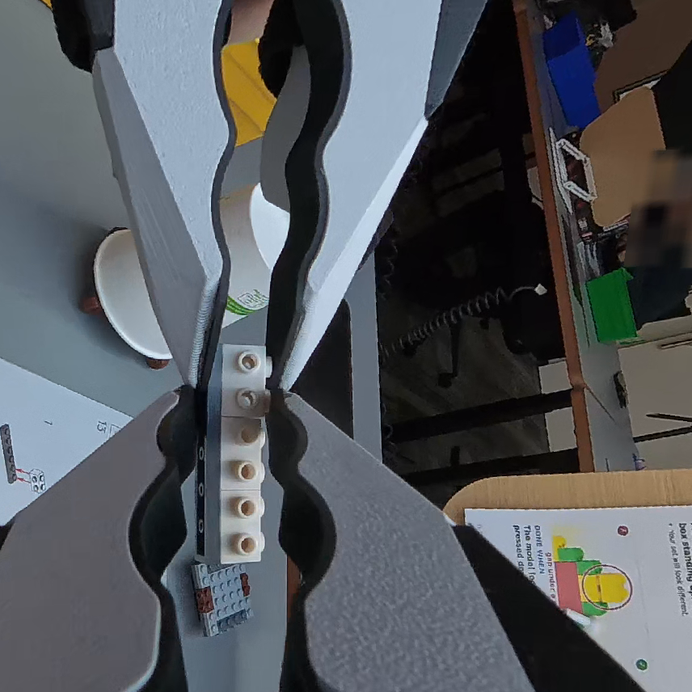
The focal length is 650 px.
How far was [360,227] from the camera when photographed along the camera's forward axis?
0.145m

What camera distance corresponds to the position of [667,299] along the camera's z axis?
2.377 m

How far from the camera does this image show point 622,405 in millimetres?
2259

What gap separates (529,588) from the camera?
8.5 cm

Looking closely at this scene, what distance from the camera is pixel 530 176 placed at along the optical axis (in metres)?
2.416

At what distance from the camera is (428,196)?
9.778 feet
